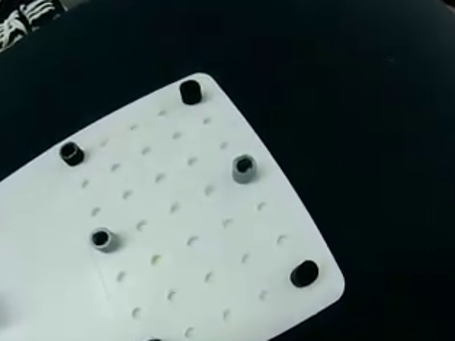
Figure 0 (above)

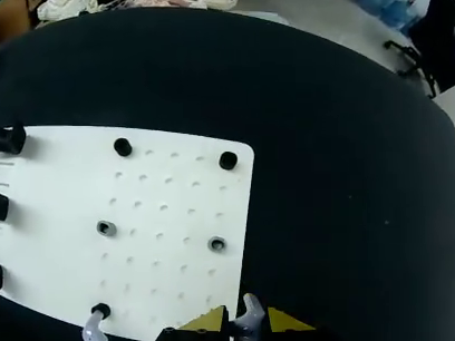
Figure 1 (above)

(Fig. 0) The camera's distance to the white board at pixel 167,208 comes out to 15.5 cm.
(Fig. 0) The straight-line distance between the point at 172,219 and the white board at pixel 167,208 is 0.7 cm.
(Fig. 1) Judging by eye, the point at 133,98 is 19.5 cm from the camera.
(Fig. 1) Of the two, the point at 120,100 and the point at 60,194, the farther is the point at 120,100.
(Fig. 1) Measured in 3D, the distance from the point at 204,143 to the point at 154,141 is 3.9 cm.
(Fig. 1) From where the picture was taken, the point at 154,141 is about 17.6 cm away.
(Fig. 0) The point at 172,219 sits 15.3 cm from the camera.
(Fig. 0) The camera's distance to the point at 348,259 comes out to 15.2 cm.
